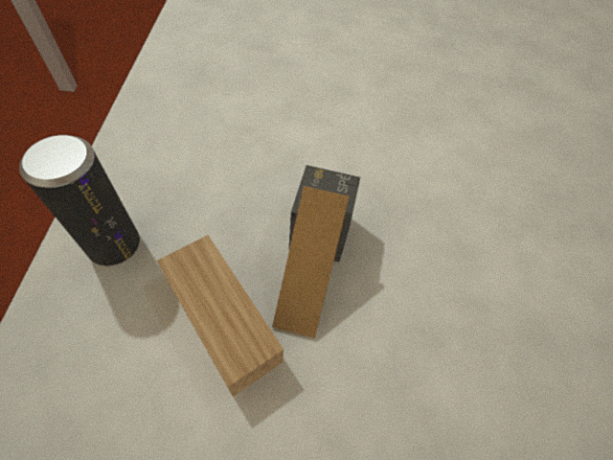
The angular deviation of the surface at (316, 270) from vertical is 50°.
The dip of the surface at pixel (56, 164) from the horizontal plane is 0°.
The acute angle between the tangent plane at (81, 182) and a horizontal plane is 89°.
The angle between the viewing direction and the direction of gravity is 33°.
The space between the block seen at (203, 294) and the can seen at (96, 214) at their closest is 2 inches.
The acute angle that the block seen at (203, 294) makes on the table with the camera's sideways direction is 55°.
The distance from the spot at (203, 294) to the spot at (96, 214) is 4 inches.
